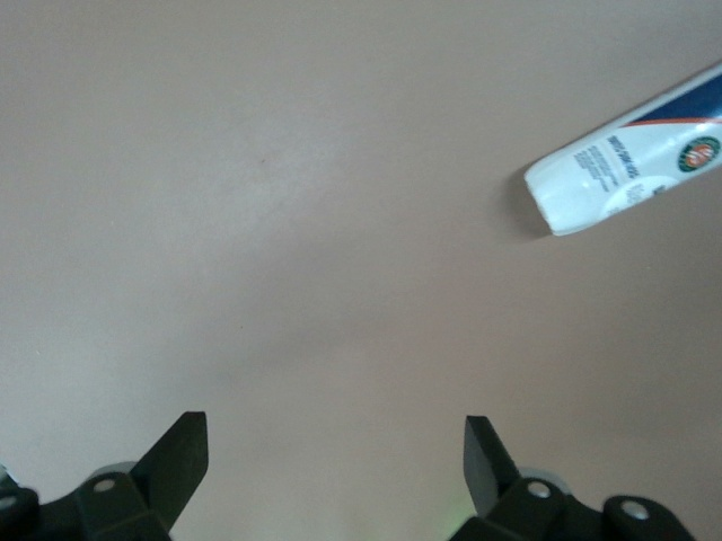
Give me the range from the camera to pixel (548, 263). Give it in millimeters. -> About 462 millimeters.
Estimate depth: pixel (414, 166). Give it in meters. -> About 0.456 meters.
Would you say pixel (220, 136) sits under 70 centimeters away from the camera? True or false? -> True.
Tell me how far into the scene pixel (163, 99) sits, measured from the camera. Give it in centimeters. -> About 48.8 centimeters.
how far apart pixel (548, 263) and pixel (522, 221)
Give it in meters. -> About 0.054 meters.
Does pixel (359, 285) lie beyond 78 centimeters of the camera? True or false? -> False.
